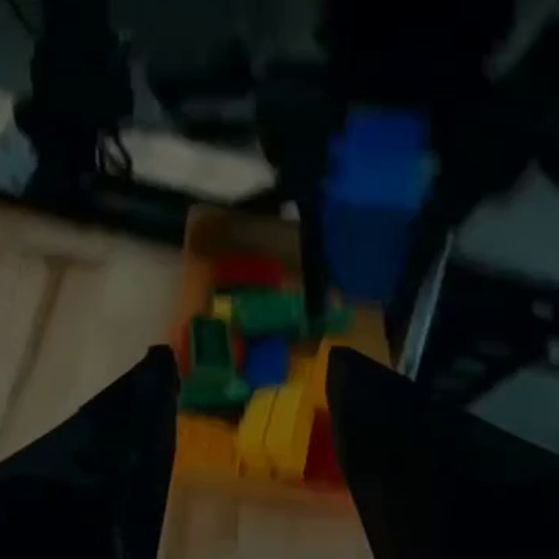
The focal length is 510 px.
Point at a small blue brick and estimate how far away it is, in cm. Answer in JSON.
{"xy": [266, 364], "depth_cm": 40.6}
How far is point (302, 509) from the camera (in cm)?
38.4
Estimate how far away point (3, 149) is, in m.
0.530
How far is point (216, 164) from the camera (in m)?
0.634
